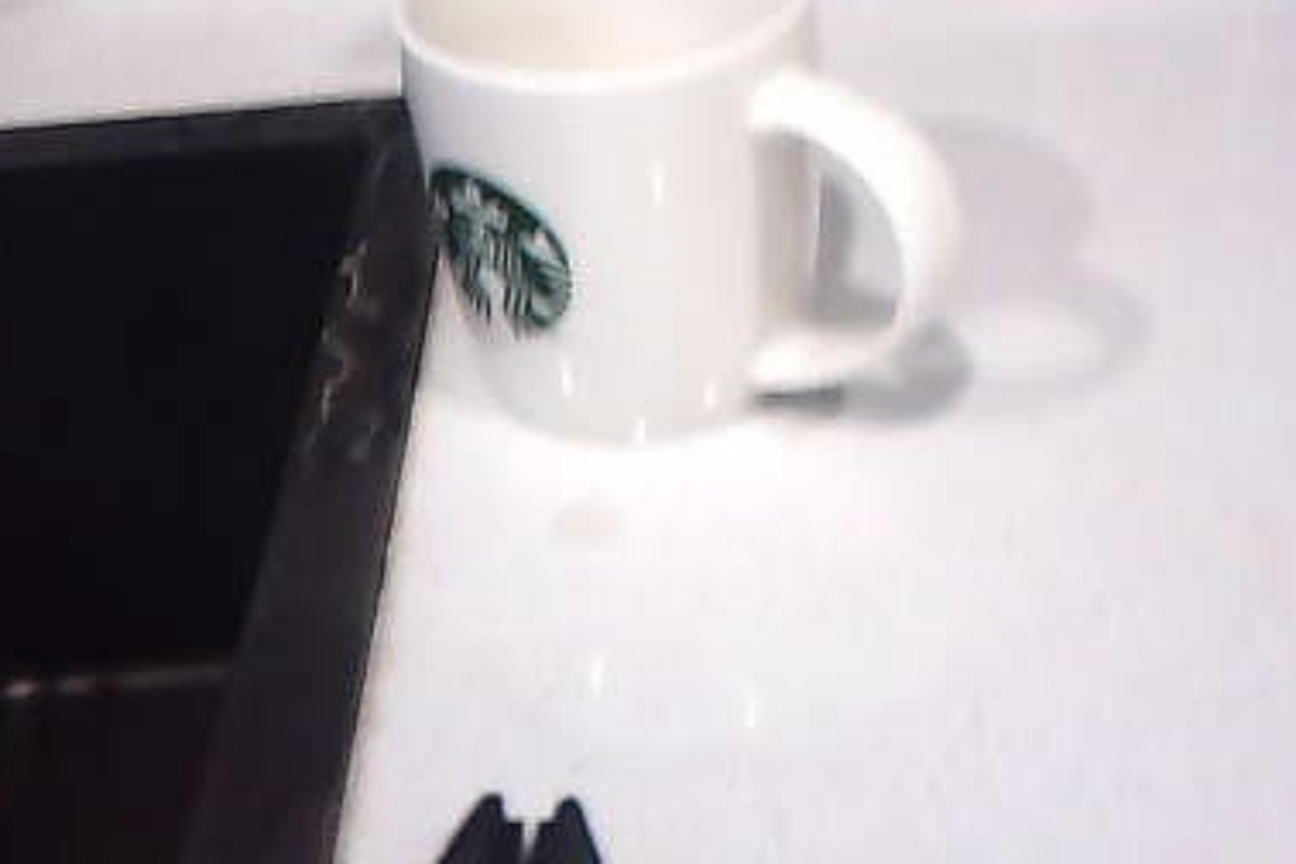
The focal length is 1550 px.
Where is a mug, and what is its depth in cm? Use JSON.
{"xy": [615, 162], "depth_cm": 28.9}
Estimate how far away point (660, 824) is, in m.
0.257
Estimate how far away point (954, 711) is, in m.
0.271
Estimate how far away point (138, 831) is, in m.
0.481
